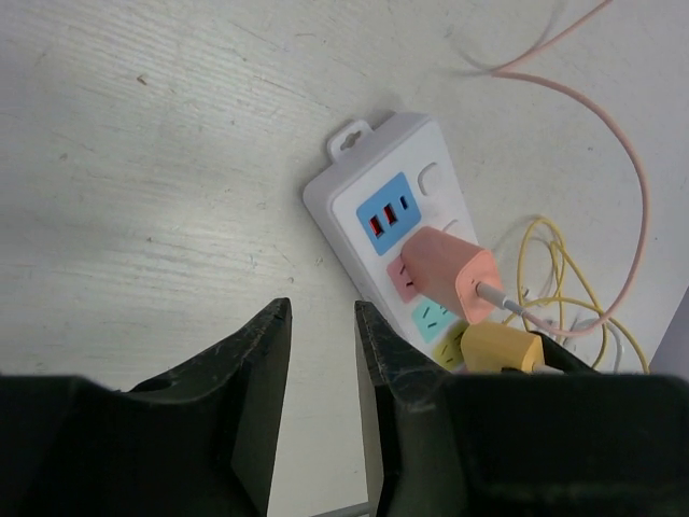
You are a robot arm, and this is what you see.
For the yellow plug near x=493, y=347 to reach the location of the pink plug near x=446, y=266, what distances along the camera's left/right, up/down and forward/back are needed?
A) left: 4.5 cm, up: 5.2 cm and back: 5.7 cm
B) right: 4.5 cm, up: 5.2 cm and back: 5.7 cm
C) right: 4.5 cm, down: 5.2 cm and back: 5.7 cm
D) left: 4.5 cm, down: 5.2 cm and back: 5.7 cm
A
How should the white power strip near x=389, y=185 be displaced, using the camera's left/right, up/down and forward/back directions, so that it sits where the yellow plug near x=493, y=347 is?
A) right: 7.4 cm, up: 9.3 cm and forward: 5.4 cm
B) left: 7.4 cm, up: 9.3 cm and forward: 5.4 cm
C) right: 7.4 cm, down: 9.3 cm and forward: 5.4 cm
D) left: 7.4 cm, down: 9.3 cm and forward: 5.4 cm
C
